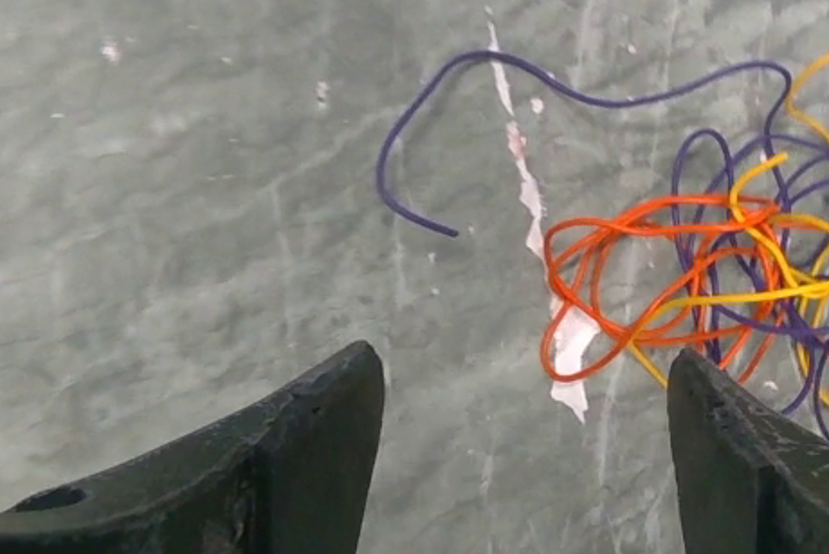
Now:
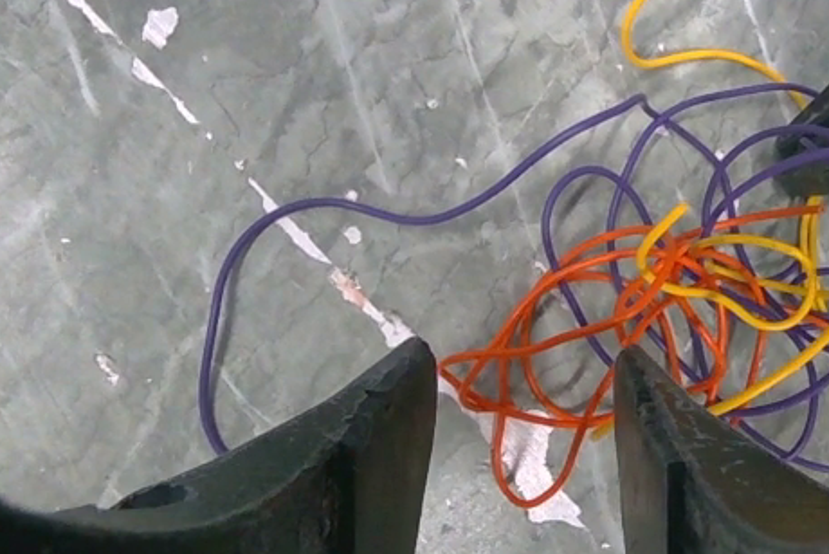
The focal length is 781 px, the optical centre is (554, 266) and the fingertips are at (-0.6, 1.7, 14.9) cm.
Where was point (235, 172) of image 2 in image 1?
[483, 12]
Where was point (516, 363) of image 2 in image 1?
[593, 265]
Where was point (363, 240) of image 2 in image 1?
[542, 113]
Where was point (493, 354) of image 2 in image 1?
[583, 248]
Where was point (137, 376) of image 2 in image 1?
[340, 113]
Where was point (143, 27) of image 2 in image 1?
out of view
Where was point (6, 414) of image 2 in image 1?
[232, 83]
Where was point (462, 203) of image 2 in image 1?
[618, 128]
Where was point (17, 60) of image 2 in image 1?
out of view
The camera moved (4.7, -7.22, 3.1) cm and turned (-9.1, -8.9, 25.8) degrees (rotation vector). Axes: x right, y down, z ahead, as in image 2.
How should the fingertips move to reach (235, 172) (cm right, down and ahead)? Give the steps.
In image 1: (483, 12)
Lens distortion: small
Corrected for the turn = (483, 12) rotated by (9.1, 8.9, -25.8) degrees = (463, -92)
Shift in y = -92 - 172 = -264 px
Pixels from centre = -92 - 266 = -358 px
Depth = (focal length × move down - pixels from centre × move ahead) / shift = (781 × (-7.22) - (-358) × 3.1) / (-264) = (-5638.82 - (-1109.8)) / (-264) = -4529.02 / (-264) = 17.2 cm
Right of the camera = (x - centre x) × depth / focal length = (235 - 554) × 17.2 / 781 = -7.0 cm
Down from the camera = (y - centre y) × depth / focal length = (172 - 266) × 17.2 / 781 = -2.1 cm
Offset = (right, down, depth) - fingertips = (-7.0, -2.1, 17.2) - (-0.6, 1.7, 14.9) = (-6.4, -3.8, 2.3) cm
Between the fingers? no
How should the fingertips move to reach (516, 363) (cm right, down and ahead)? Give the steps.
In image 1: (593, 265)
Lens distortion: small
Corrected for the turn = (593, 265) rotated by (9.1, 8.9, -25.8) degrees = (681, 97)
Shift in y = 97 - 363 = -266 px
Pixels from centre = 97 - 266 = -169 px
Depth = (focal length × move down - pixels from centre × move ahead) / shift = (781 × (-7.22) - (-169) × 3.1) / (-266) = (-5638.82 - (-523.9)) / (-266) = -5114.92 / (-266) = 19.2 cm
Right of the camera = (x - centre x) × depth / focal length = (516 - 554) × 19.2 / 781 = -0.9 cm
Down from the camera = (y - centre y) × depth / focal length = (363 - 266) × 19.2 / 781 = 2.4 cm
Offset = (right, down, depth) - fingertips = (-0.9, 2.4, 19.2) - (-0.6, 1.7, 14.9) = (-0.3, 0.7, 4.3) cm
Between the fingers? no
